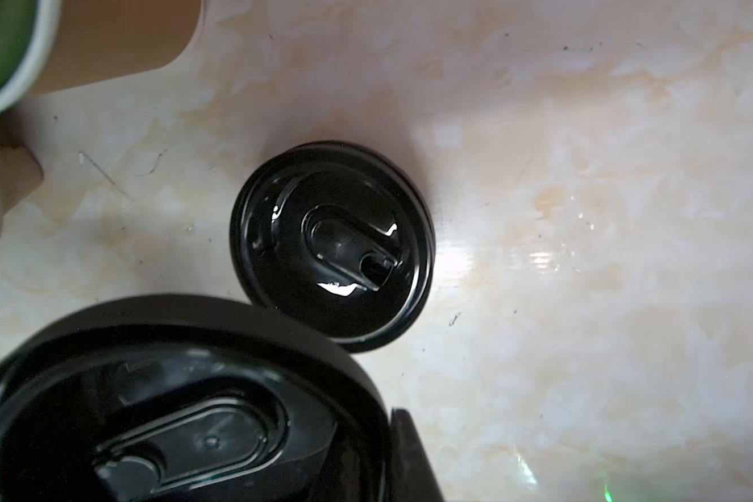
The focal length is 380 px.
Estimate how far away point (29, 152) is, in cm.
20.6
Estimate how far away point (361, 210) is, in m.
0.175
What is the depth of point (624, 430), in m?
0.219
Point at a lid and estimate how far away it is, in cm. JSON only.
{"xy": [330, 219], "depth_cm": 17.7}
